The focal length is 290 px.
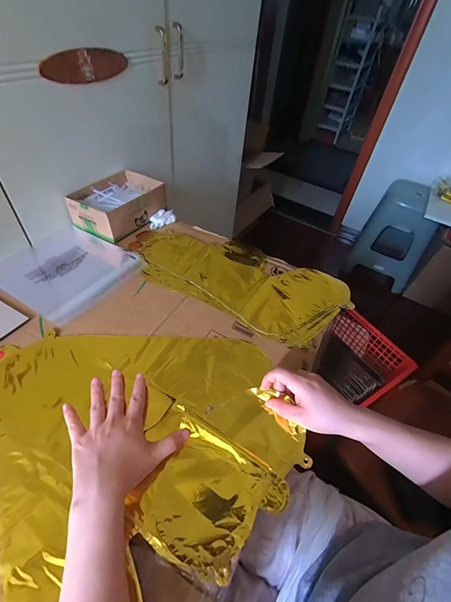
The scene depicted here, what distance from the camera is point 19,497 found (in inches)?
12.14

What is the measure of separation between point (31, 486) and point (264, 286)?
445mm

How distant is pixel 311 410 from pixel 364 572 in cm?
19.5

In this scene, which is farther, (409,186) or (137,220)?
(409,186)

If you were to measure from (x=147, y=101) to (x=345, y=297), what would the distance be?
2.264 feet

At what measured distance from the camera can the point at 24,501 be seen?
12.09 inches

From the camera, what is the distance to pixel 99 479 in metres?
0.283

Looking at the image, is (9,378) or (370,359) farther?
(370,359)

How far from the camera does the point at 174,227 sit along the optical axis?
0.682 m

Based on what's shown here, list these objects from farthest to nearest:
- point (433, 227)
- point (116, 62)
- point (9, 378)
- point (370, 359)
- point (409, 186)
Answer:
point (409, 186) > point (433, 227) > point (370, 359) > point (116, 62) > point (9, 378)

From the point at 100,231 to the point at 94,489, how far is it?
49.3 centimetres

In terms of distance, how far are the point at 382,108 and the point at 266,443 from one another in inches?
64.48

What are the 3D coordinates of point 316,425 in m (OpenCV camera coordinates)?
(0.111, 0.152, 0.352)

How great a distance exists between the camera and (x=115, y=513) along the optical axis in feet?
0.886

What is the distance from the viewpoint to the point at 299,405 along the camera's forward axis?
366 mm

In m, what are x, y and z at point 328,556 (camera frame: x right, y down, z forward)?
(0.153, 0.377, 0.426)

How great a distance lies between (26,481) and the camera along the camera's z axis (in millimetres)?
318

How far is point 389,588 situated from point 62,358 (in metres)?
0.458

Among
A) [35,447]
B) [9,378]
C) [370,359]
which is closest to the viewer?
[35,447]

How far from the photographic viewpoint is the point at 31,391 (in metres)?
0.385

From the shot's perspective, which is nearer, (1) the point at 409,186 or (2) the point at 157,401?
(2) the point at 157,401

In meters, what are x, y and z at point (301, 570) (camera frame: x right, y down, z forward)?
(0.109, 0.384, 0.411)

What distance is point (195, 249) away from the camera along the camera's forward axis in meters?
0.622
